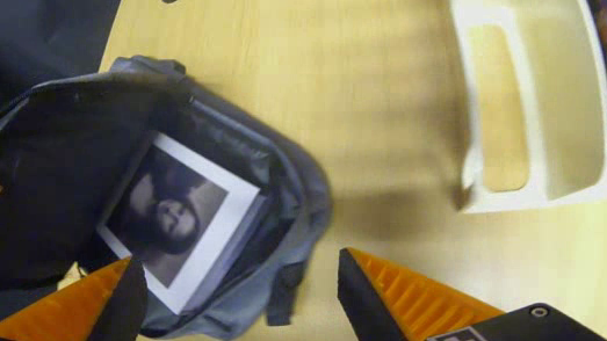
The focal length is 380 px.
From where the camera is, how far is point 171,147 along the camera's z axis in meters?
0.38

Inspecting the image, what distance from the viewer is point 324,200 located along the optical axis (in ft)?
1.11

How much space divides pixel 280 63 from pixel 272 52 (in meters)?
0.02

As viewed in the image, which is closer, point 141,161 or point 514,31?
point 514,31

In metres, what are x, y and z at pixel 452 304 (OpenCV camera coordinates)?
(0.051, 0.051, 0.110)

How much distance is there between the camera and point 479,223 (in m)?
0.30

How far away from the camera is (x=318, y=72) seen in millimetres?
395

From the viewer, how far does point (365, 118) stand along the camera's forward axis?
364 millimetres

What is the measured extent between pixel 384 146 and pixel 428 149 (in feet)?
0.14

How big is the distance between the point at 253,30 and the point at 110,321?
430 millimetres

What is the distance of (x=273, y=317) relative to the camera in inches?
13.02

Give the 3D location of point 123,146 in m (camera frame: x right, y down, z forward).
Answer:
(-0.171, -0.022, 0.329)

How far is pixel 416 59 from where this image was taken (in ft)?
1.16

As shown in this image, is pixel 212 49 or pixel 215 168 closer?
pixel 215 168

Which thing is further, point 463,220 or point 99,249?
point 99,249

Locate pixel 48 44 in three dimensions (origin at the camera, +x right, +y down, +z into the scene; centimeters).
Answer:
(-64.7, -35.1, 74.2)

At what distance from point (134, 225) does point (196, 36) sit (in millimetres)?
305

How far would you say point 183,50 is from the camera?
480mm

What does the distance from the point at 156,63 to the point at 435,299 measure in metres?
0.47

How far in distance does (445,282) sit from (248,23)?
1.342 feet

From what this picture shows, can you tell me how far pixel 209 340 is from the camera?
372 mm
